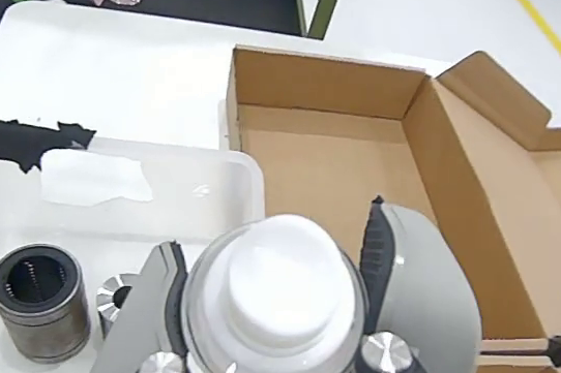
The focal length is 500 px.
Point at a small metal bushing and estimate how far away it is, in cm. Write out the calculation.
Pixel: (34, 282)
Edges: (29, 245), (50, 361)
Apparent size = sqrt((50 - 29)**2 + (361 - 245)**2) = 118 px
Physical size ~ 7.8 cm
Distance from the camera = focal length * physical size / apparent size = 500 * 7.8 / 118 = 33.1 cm
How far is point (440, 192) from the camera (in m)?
0.495
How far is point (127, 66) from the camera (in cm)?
52.9
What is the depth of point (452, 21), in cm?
217.3
